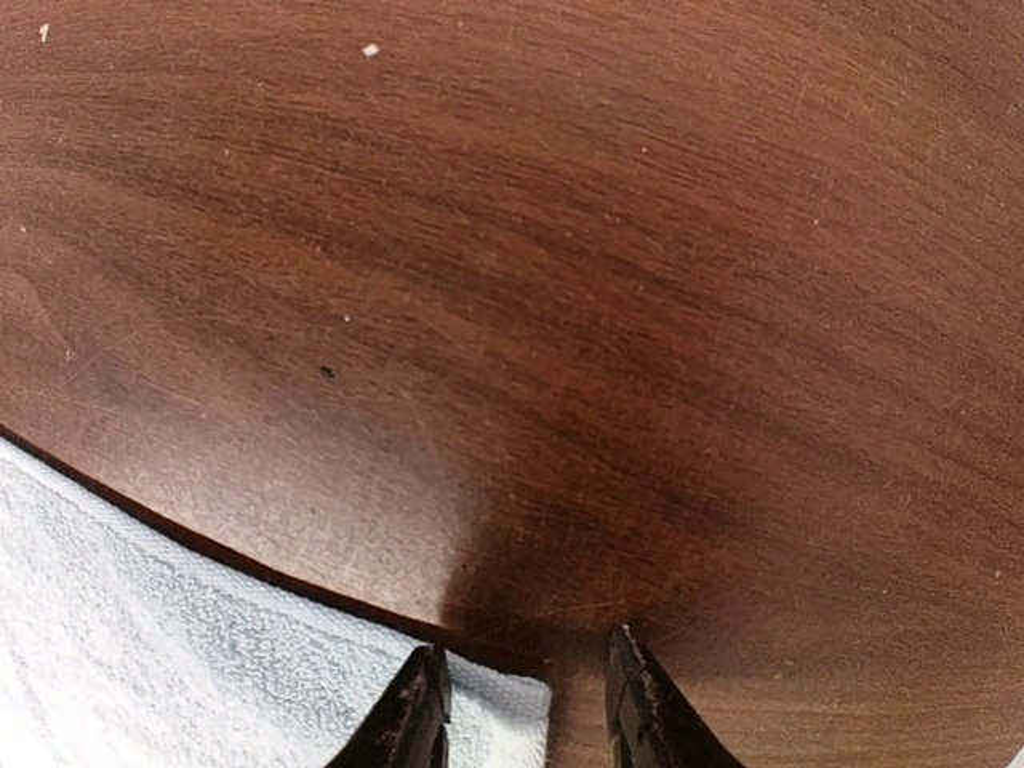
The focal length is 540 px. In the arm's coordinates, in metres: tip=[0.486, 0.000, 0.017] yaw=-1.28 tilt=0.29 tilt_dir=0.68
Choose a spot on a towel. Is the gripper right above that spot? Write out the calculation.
Towel: pixel (148, 655)
Where the gripper would land: (530, 660)
Gap right in the image ~ -0.102 m
Gap up in the image ~ -0.019 m
Image right, in the arm's axes = (cos(yaw), sin(yaw)) = (cos(-1.28), sin(-1.28)) = (0.287, -0.958)
Image up, in the arm's axes = (-sin(yaw), cos(yaw)) = (0.958, 0.287)
Move = gap right * image right + gap up * image up = -0.102 * (0.287, -0.958) + (-0.019) * (0.958, 0.287) = (-0.047, 0.092) m
Target = tip + move = (0.486, 0.000) + (-0.047, 0.092) = (0.439, 0.092) m
Length of the move = sqrt((-0.047)**2 + 0.092**2) = 0.103 m
Lined up (within 0.02 m)? 0.103 >= 0.02, so no
